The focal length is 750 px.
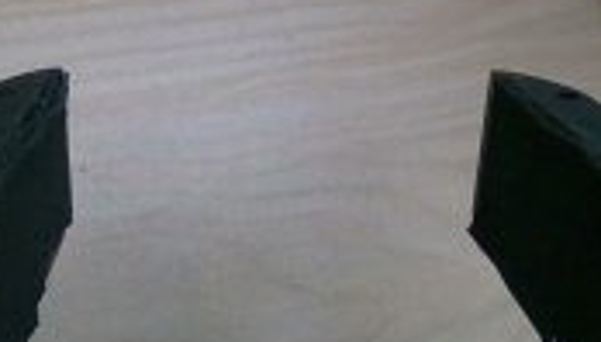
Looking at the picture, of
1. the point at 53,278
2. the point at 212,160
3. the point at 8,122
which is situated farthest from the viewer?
the point at 212,160

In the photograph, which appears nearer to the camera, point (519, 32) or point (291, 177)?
point (291, 177)

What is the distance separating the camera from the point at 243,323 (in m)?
0.142

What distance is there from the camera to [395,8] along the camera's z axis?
0.188 m

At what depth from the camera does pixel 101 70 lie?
157 millimetres

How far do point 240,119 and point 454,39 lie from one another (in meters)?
0.062

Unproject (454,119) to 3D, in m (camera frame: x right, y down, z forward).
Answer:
(0.035, -0.012, 0.178)

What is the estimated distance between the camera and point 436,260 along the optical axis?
6.30 inches

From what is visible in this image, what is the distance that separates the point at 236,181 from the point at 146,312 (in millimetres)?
33

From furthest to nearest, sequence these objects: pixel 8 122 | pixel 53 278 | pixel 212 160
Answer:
pixel 212 160 → pixel 53 278 → pixel 8 122

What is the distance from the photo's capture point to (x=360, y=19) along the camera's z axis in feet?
0.603

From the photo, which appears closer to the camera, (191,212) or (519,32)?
(191,212)

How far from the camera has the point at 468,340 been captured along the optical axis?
0.154 meters

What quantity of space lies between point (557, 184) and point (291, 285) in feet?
0.231

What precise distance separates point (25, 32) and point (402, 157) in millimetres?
87

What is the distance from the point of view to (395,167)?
167mm

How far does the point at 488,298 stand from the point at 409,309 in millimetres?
18

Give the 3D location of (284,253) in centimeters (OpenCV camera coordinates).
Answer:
(-0.4, 1.6, 15.1)

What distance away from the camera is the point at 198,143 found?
15.6 cm

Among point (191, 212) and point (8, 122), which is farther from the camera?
point (191, 212)

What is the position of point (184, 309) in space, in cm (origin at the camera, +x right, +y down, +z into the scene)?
(-2.2, 2.5, 14.0)

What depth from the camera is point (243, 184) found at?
6.10 inches
